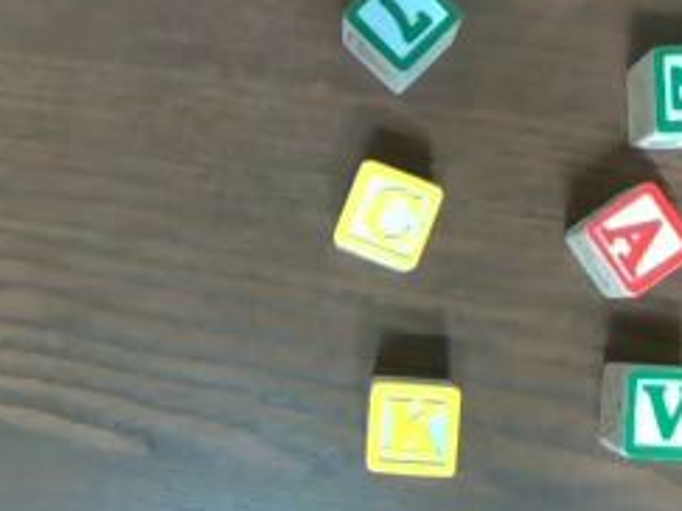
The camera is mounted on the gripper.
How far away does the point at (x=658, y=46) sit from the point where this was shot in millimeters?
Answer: 313 mm
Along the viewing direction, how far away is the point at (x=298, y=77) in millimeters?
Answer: 343 mm
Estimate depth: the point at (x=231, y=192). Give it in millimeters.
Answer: 340 mm
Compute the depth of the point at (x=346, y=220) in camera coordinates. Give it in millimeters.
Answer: 309 mm
